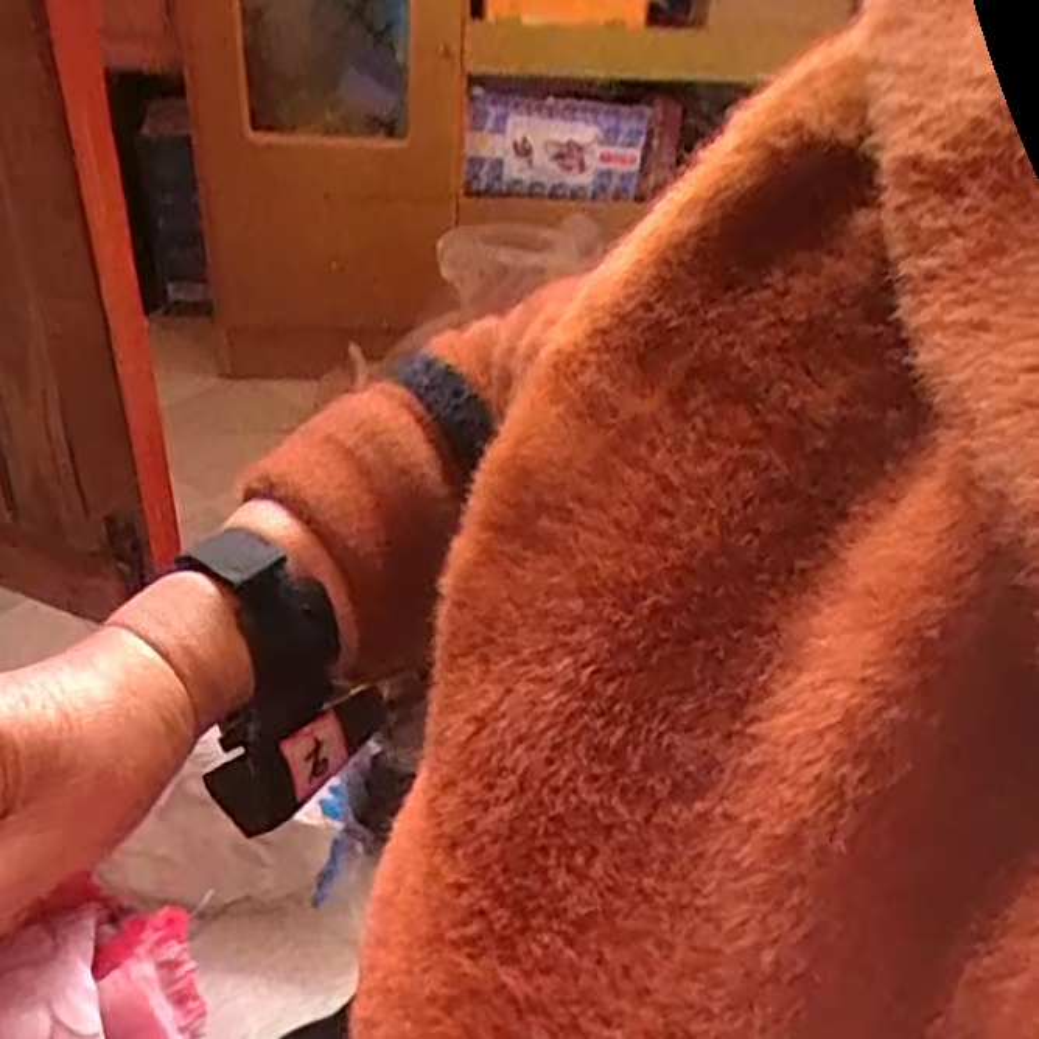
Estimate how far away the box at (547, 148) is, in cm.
123.5
